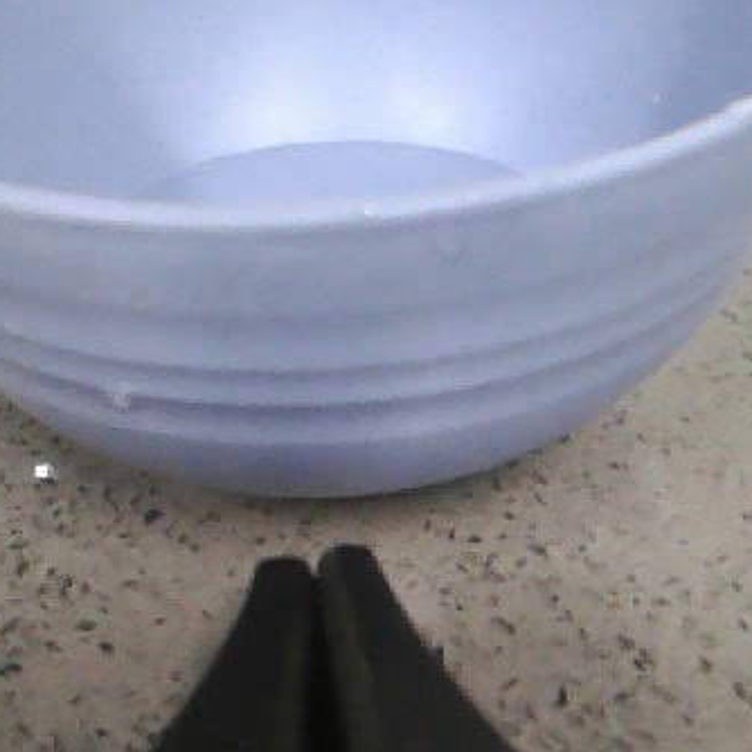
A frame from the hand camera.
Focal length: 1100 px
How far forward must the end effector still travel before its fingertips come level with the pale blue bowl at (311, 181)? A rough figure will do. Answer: 13 cm in the pointing direction.
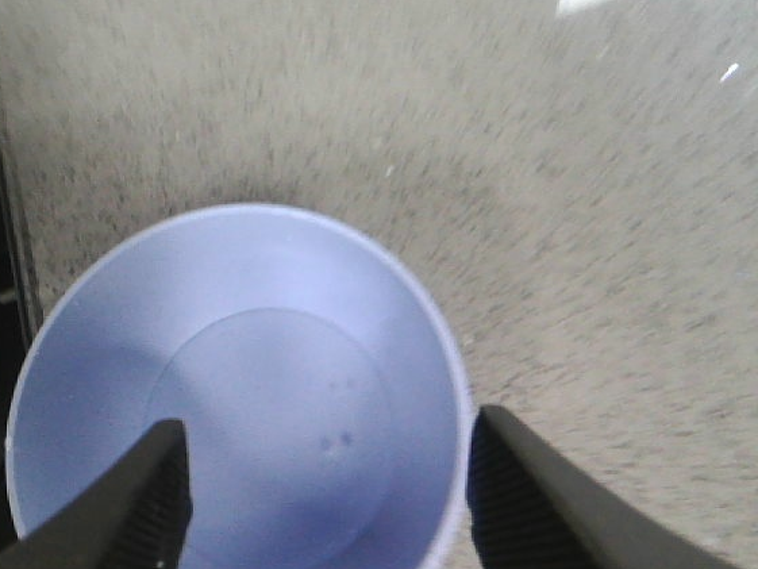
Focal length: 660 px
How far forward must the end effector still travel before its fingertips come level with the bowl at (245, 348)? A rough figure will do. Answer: 16 cm in the pointing direction.
